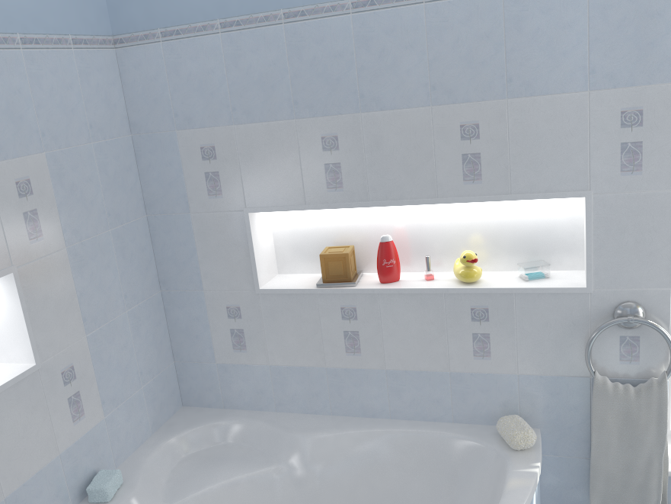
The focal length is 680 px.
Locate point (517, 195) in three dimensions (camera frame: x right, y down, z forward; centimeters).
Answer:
(62, -19, 233)

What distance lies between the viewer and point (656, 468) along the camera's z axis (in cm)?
236

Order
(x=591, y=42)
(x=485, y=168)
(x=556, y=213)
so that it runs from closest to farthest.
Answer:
1. (x=591, y=42)
2. (x=485, y=168)
3. (x=556, y=213)

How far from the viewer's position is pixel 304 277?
284 centimetres

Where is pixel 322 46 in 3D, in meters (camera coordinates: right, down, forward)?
(-0.05, -0.72, 2.40)

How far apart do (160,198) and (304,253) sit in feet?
2.09

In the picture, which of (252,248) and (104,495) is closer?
(104,495)

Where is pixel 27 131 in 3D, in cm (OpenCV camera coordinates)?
(-101, -39, 220)

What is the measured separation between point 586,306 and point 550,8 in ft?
3.27

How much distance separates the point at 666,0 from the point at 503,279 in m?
1.04

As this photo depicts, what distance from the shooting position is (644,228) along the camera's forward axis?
223 centimetres

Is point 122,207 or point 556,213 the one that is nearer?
point 556,213

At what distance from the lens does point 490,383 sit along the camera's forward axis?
8.37 feet

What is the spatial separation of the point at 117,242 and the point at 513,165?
1.51m

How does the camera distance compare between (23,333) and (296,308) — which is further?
(296,308)

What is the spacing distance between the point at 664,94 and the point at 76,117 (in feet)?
6.48

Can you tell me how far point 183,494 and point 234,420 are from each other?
42 cm

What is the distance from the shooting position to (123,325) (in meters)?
2.65

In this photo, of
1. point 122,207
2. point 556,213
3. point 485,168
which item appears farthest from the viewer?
point 122,207

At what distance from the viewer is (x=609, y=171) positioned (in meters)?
2.22

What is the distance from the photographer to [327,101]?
245 cm

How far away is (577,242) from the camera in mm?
2500

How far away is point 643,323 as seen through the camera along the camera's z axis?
2270 millimetres
